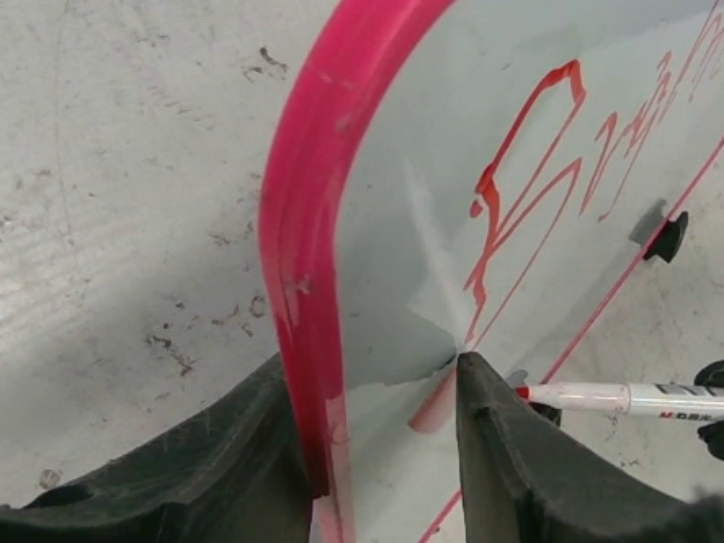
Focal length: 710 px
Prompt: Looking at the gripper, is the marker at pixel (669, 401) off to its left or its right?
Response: It's right for the marker at pixel (669, 401).

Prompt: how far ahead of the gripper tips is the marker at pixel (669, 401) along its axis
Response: 2.2 cm.

